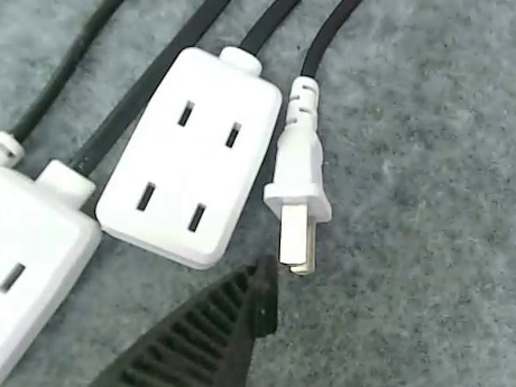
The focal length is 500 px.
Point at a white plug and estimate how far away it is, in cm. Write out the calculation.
Location: (296, 197)
Opposite edges: (287, 108), (305, 274)
Size in the image = √((305 − 287)² + (274 − 108)²) = 167 px
Physical size ≈ 4.5 cm
Distance = focal length × physical size / size in the image = 500 × 4.5 / 167 = 13.5 cm
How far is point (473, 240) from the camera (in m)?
0.152
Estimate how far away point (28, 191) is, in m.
0.112
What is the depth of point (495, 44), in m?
0.163
